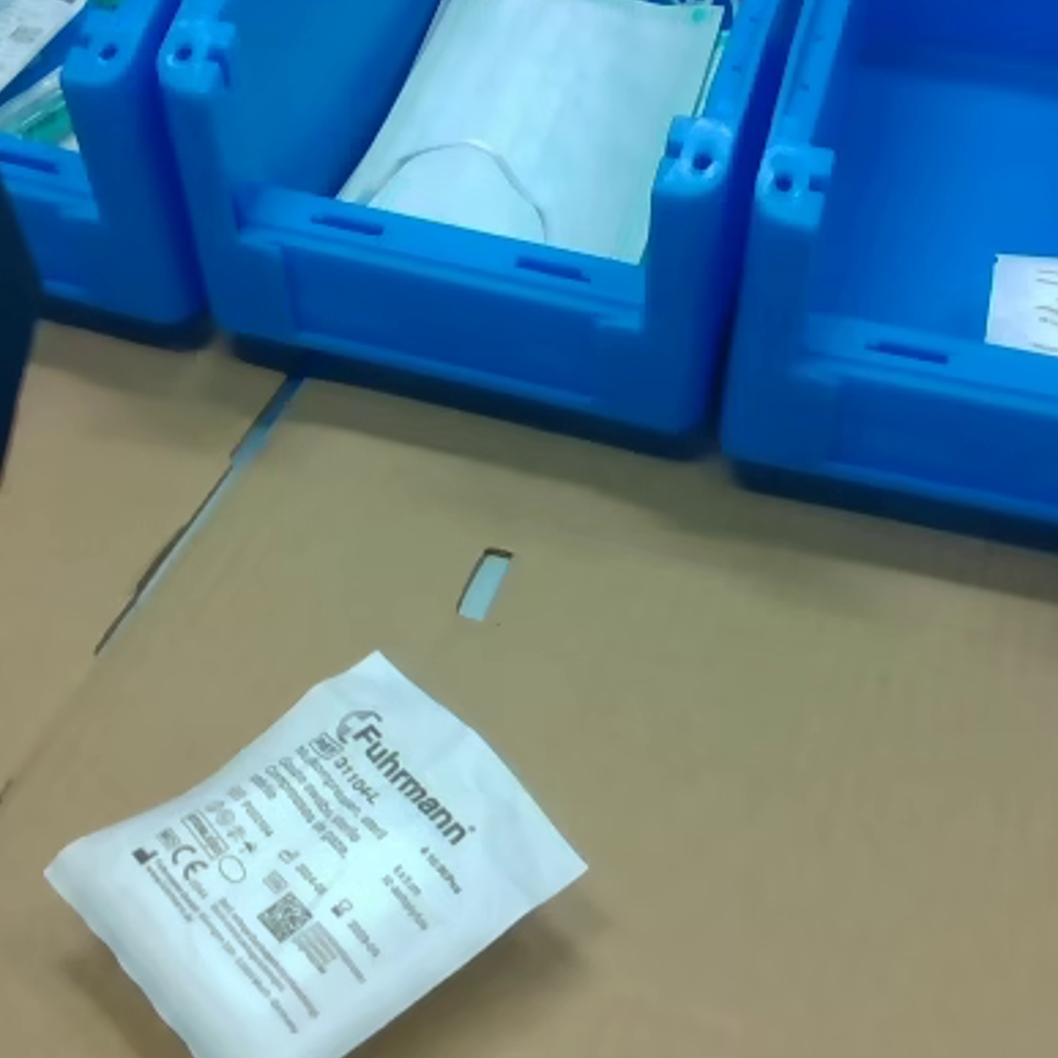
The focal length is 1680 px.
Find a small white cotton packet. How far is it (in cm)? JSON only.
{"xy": [315, 884], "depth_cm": 34.3}
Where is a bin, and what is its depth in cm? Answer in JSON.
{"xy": [988, 422], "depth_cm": 43.4}
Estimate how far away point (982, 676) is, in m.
0.435
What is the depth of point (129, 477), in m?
0.473
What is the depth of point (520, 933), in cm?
36.9
